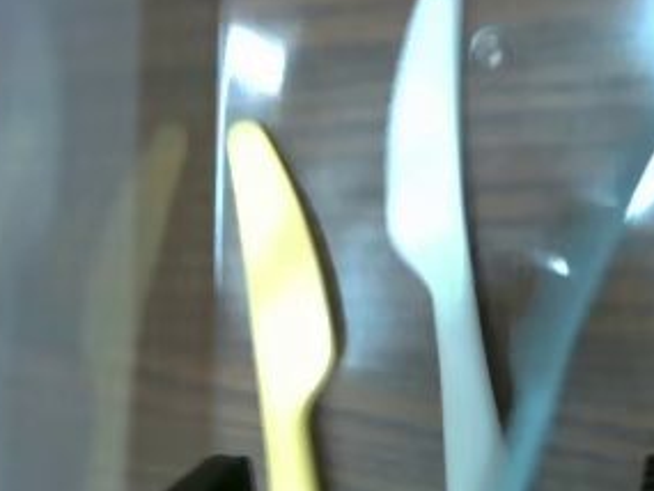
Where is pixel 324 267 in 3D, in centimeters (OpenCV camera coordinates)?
(0.0, 0.6, 21.7)

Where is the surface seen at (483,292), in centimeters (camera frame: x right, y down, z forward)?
(4.4, 1.3, 20.4)

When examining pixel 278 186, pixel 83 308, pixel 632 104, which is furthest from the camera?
pixel 83 308

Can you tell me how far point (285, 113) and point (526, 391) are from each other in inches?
4.09

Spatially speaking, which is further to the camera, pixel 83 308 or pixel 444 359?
pixel 83 308

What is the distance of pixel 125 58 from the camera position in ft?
0.762

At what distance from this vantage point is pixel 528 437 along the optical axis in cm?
20.2

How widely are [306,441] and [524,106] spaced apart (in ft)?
0.373

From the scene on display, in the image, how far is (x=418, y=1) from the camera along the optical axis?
0.202m

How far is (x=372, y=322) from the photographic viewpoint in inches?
8.40

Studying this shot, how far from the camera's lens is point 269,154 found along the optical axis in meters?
0.214

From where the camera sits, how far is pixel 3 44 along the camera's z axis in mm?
245

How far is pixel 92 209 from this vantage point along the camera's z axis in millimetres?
239

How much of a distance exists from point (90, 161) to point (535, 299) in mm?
140

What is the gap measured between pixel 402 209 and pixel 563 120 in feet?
0.164

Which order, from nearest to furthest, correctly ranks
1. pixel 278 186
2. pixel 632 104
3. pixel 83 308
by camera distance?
1. pixel 632 104
2. pixel 278 186
3. pixel 83 308

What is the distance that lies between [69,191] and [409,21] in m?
0.117

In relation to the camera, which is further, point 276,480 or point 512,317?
point 276,480

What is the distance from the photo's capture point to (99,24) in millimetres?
234

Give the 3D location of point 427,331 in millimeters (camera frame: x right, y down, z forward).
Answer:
(29, 24, 209)

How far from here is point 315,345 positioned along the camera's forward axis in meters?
0.214

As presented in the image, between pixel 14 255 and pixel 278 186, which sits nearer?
pixel 278 186

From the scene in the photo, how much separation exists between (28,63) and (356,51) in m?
0.105
